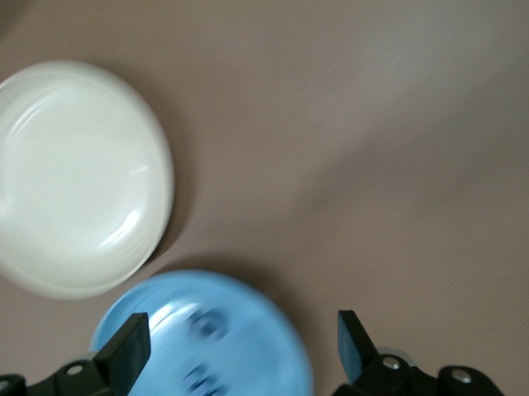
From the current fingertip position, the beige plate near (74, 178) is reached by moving 0.175 meters left, 0.063 meters up and 0.156 meters forward.
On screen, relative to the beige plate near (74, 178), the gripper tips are lower.
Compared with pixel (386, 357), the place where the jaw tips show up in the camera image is higher.
